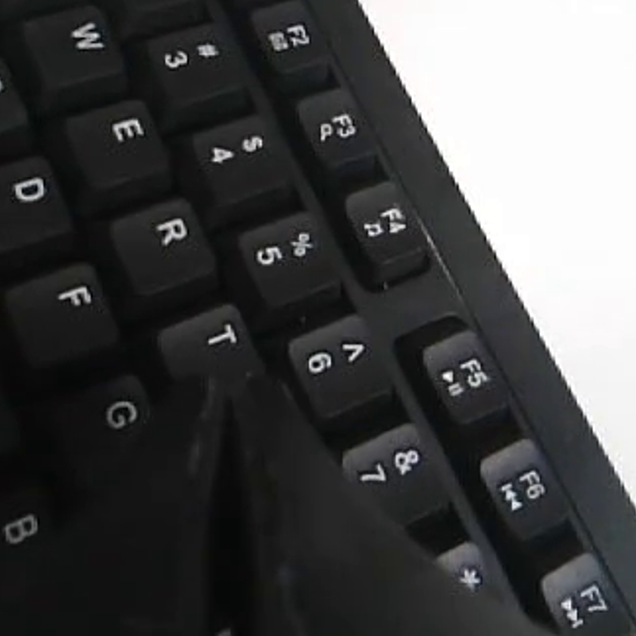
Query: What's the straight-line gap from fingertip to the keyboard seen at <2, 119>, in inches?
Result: roughly 2.8 inches
